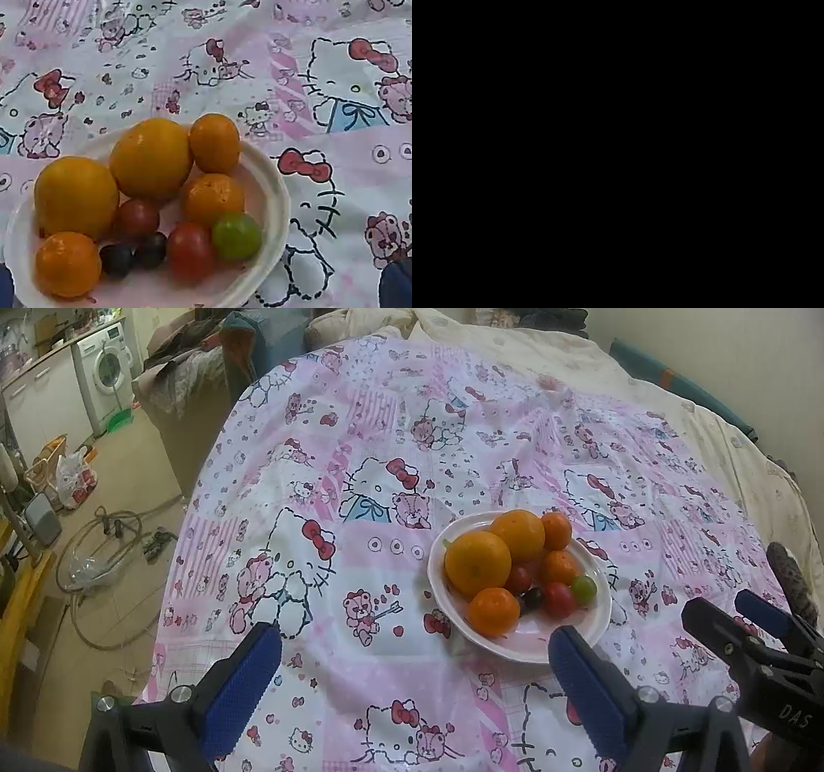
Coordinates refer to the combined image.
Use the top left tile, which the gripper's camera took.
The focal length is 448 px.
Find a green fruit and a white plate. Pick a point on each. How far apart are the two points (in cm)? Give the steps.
Green fruit: pixel (236, 235), depth ~ 26.9 cm
White plate: pixel (272, 234), depth ~ 27.4 cm
Difference across the image ~ 2.3 cm
Depth difference = 27.4 - 26.9 = 0.5 cm
Distance = sqrt(difference across the image**2 + depth difference**2) = sqrt(2.3**2 + 0.5**2) = 2.4 cm
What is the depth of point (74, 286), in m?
0.260
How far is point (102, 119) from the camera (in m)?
0.393
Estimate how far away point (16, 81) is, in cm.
46.6
